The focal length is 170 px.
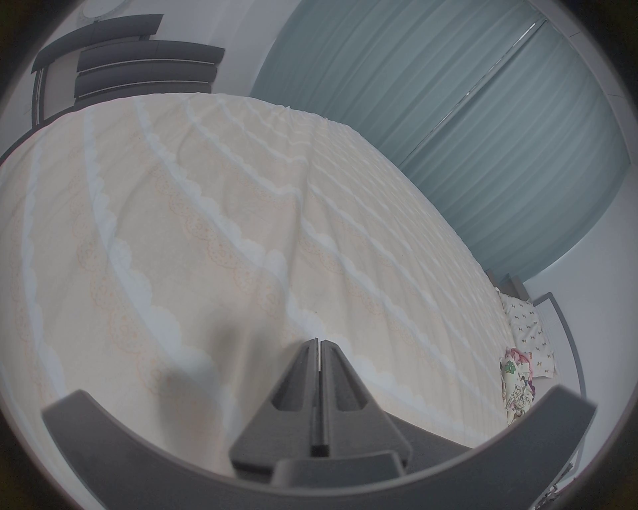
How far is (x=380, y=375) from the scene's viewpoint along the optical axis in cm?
12.1

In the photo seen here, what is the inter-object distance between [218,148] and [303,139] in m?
0.194

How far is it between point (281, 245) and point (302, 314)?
2.23 inches

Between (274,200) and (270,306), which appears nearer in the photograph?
(270,306)

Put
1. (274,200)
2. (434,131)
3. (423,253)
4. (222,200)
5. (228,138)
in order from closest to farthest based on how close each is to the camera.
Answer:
(222,200) < (274,200) < (228,138) < (423,253) < (434,131)

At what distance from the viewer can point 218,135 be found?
0.609 feet

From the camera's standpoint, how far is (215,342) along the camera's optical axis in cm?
7.7

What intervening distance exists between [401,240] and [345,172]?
174 millimetres

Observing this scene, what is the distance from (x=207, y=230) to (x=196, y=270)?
0.114 ft

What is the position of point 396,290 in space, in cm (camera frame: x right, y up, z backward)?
(9.5, -4.3, -19.6)

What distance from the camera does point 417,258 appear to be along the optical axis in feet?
0.948

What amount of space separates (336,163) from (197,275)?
0.337 metres

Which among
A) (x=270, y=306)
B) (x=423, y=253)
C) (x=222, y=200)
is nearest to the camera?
(x=270, y=306)

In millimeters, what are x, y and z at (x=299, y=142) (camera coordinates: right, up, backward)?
(-35, 208, -284)

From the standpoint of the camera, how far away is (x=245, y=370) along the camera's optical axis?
77 mm

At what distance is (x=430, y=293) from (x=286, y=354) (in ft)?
0.828

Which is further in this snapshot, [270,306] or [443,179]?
[443,179]

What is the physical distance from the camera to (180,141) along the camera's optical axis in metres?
0.145

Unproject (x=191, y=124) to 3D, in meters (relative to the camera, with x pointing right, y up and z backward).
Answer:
(-0.177, 0.184, -0.170)

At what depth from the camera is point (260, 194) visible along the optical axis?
16.2 cm

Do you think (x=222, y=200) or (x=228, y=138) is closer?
(x=222, y=200)

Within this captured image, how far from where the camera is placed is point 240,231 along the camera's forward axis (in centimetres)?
12.8

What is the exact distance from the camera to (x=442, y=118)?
2.773ft
